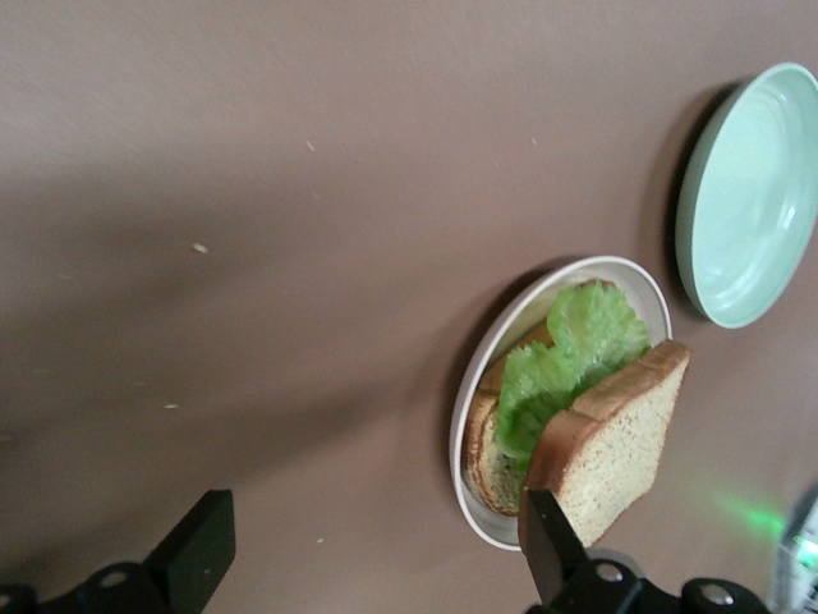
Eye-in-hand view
Q1. Would a 300 millimeters slot accommodate the sandwich at pixel (571, 409) widthwise?
A1. Yes.

Q2. Which of the blue plate at pixel (748, 198) and the sandwich at pixel (571, 409) is at the front, depth-wise?
A2. sandwich

